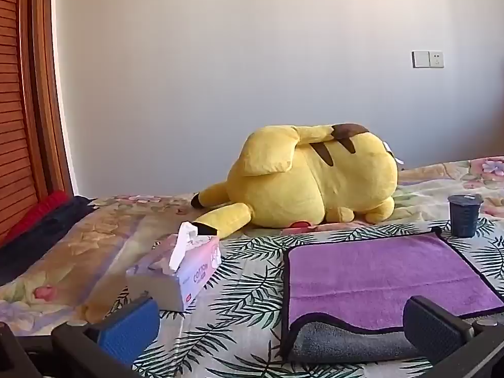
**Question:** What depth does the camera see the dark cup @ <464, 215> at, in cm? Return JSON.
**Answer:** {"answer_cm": 62.4}

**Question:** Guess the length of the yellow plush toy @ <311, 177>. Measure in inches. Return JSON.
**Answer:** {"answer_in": 14.9}

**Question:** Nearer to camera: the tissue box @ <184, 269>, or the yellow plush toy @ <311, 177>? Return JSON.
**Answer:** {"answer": "tissue box"}

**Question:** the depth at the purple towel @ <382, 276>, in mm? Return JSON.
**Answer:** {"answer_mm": 525}

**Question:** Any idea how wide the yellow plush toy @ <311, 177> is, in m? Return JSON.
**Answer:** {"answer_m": 0.211}

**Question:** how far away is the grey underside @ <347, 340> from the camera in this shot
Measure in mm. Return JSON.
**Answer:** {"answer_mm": 370}

